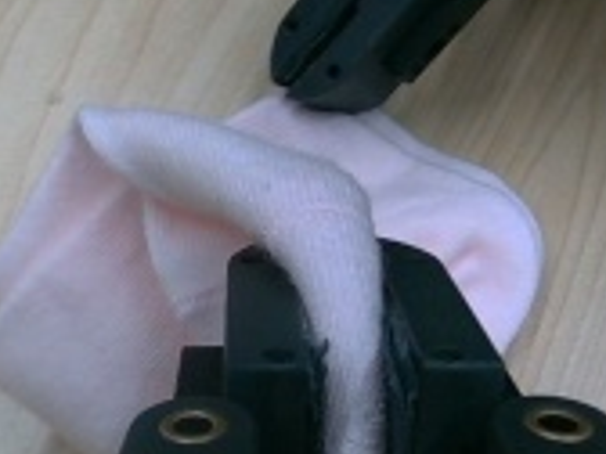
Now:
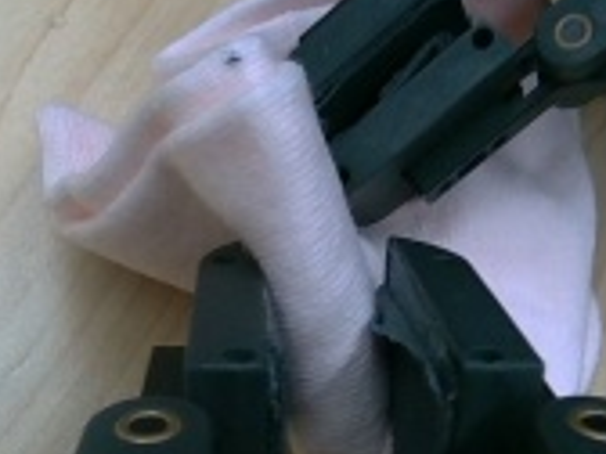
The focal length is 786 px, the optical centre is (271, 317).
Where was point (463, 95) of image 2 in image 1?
moved
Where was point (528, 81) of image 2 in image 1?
moved
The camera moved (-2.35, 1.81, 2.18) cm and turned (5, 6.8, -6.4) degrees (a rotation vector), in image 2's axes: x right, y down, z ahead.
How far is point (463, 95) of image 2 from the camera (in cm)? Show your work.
Same point in image 1: it moved, so can't triangulate
Depth by eye ≈ 10.9 cm
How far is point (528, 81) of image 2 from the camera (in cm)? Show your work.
Same point in image 1: it moved, so can't triangulate
Depth by eye ≈ 11.5 cm
